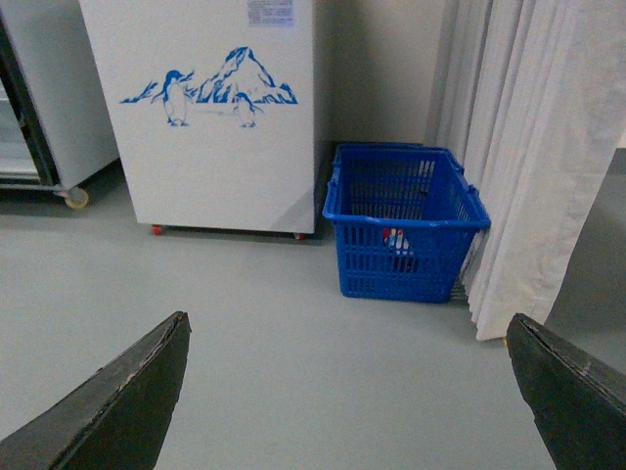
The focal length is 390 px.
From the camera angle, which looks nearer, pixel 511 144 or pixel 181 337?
pixel 181 337

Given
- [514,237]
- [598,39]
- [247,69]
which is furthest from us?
[247,69]

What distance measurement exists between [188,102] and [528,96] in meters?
0.70

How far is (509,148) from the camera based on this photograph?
68.6 cm

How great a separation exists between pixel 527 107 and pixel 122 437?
73.7 centimetres

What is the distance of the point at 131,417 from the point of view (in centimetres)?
7.5

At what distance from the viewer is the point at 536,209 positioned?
642 mm

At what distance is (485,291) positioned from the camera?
0.79 m

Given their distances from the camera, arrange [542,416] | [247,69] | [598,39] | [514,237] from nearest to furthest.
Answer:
[542,416] < [598,39] < [514,237] < [247,69]

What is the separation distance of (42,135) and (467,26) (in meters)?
1.18

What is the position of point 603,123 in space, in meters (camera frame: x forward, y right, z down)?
(0.573, 0.430, -0.172)

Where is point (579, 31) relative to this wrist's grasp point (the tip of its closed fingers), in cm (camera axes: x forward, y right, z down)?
(41.8, 34.9, -30.1)

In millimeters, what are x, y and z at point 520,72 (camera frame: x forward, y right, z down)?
(647, 348, -279)

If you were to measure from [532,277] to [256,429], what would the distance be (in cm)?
56.2

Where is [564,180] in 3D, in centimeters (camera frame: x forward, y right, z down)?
(61.7, 40.2, -9.4)

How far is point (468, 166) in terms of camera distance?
90.3cm

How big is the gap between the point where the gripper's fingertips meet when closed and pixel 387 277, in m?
0.81

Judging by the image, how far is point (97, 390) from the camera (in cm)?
7.2

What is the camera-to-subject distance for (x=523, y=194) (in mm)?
639

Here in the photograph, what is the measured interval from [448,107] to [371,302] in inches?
26.40

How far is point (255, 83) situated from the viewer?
85.7 cm

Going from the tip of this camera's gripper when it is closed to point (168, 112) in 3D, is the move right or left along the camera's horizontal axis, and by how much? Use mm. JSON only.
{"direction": "left", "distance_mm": 348}

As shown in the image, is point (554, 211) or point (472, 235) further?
point (472, 235)

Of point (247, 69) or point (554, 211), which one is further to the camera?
point (247, 69)

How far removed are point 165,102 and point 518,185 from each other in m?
0.77

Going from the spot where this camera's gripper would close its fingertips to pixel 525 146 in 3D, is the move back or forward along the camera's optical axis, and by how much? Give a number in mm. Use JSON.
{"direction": "forward", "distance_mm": 542}

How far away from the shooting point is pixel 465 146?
39.73 inches
